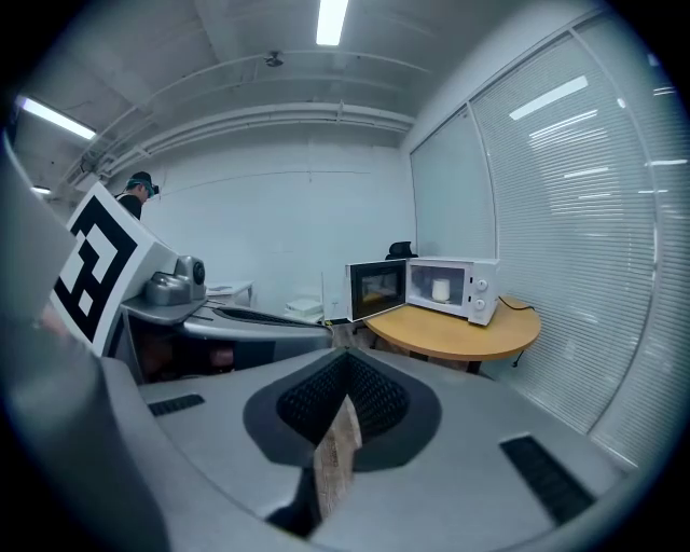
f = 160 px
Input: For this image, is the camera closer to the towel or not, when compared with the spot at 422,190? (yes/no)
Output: I can't see the towel here.
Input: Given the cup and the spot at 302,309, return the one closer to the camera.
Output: The cup is the nearer one.
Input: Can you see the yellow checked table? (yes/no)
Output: No
